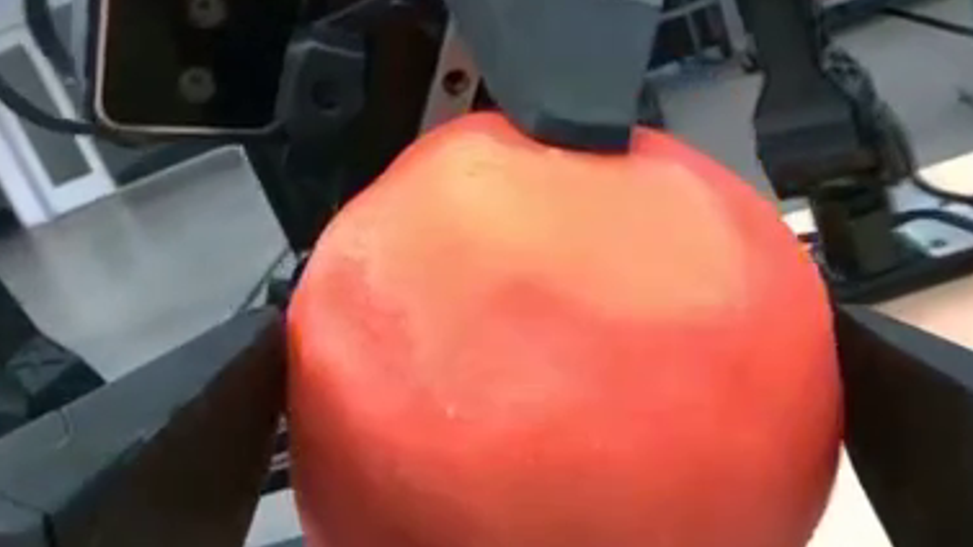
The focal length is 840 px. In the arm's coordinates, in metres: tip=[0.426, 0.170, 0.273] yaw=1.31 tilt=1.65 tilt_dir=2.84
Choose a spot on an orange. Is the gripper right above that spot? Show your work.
Orange: at (561, 370)
Spot straight below the gripper: below the image
Gap right in the image ≈ 0.001 m
Gap up in the image ≈ -0.024 m (measured in the arm's xy plane; from this camera angle, the point appears above the landing spot)
Image right, in the arm's axes = (cos(yaw), sin(yaw)) = (cos(1.31), sin(1.31)) = (0.258, 0.966)
Image up, in the arm's axes = (-sin(yaw), cos(yaw)) = (-0.966, 0.258)
Move = gap right × image right + gap up × image up = 0.001 × (0.258, 0.966) + (-0.024) × (-0.966, 0.258) = (0.023, -0.005) m
Goal = tip + move = (0.426, 0.170) + (0.023, -0.005) = (0.449, 0.165) m
Distance to move = √(0.023² + (-0.005)²) = 0.024 m
Lined up (within 0.02 m)? 0.024 ≥ 0.02, so no
